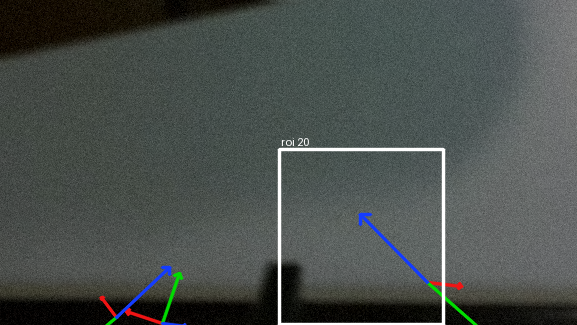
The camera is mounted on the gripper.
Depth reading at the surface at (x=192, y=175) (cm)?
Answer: 38.1cm
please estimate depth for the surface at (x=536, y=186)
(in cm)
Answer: 37.3cm
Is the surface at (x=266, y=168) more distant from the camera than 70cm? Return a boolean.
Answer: false
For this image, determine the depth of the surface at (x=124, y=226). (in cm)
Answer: 37.8cm
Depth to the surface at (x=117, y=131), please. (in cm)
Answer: 38.6cm
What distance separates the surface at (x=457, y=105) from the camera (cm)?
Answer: 38.1cm
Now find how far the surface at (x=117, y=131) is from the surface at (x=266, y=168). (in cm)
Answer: 7.8cm
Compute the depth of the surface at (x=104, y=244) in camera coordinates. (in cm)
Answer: 37.7cm
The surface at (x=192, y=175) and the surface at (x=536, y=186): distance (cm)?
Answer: 17.9cm
